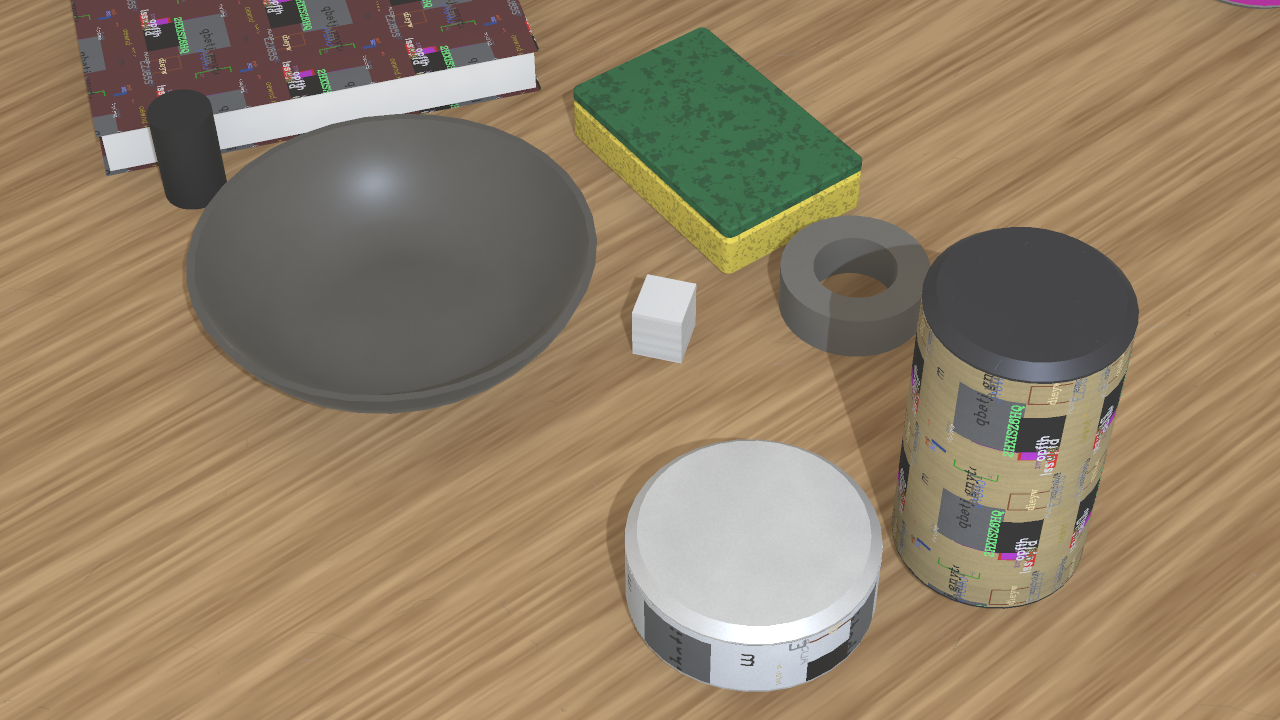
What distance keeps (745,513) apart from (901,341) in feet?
0.424

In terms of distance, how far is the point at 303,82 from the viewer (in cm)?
86.7

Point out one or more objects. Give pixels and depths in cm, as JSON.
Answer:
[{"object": "can", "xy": [1010, 413], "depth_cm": 63.6}, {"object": "sponge", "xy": [716, 148], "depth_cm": 83.2}]

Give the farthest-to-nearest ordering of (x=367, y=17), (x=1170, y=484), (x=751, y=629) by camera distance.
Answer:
1. (x=367, y=17)
2. (x=1170, y=484)
3. (x=751, y=629)

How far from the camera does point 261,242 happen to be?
808 millimetres

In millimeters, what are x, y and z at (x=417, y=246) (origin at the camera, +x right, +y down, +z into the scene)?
(-87, -45, 827)

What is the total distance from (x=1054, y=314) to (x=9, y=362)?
0.394m

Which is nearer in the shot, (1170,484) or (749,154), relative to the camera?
(1170,484)

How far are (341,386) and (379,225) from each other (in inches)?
3.26

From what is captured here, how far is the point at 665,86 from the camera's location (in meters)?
0.858

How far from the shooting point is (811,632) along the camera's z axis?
0.669 m

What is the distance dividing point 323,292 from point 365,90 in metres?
0.105

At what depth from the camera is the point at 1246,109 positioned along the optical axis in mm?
885

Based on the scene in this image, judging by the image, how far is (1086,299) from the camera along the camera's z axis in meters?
0.641

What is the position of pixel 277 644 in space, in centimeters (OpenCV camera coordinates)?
(-12.1, 9.5, 70.5)

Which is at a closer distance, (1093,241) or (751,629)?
(751,629)

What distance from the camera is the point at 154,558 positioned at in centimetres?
72.9

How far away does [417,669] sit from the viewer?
2.289 feet
